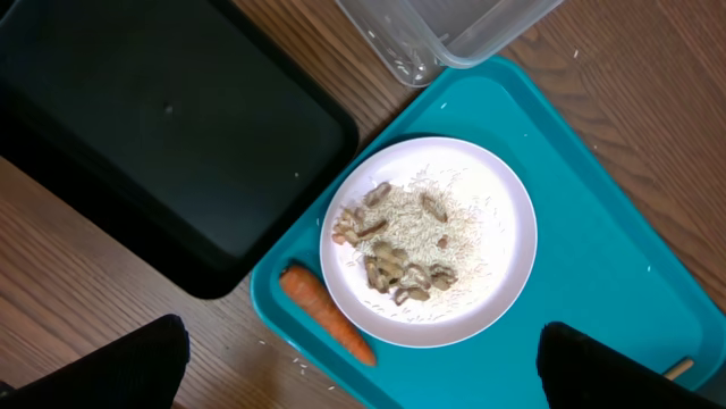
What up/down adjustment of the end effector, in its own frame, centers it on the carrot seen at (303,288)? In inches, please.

In the end effector's frame, the vertical correction needed to align with the carrot seen at (303,288) is 4.9 in down.

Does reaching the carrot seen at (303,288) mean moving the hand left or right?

Left, as far as I can tell.

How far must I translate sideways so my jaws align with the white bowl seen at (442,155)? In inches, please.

Something like 2.6 in right.

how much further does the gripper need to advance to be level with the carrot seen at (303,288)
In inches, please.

It's 6.9 in.

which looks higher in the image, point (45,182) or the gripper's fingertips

In the image, point (45,182) appears higher than the gripper's fingertips.

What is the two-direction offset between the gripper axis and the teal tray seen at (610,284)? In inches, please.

It's 9.5 in right and 6.0 in down in the gripper's frame.

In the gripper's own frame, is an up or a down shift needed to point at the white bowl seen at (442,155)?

Shift down.

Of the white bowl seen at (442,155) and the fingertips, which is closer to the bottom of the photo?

The fingertips are closer to the bottom edge than the white bowl seen at (442,155).

